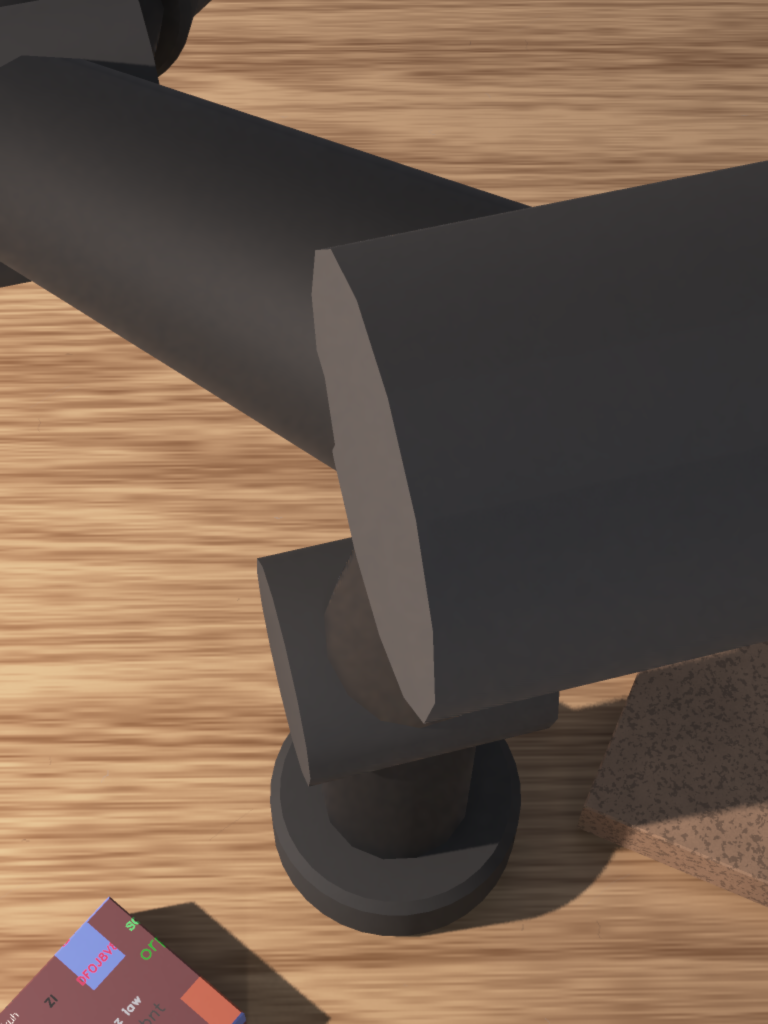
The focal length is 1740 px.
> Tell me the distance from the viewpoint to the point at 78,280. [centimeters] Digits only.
38.7
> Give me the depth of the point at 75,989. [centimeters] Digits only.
64.7
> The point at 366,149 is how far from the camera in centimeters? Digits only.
89.0
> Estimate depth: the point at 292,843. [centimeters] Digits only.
66.7
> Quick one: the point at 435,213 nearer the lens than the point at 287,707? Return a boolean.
true
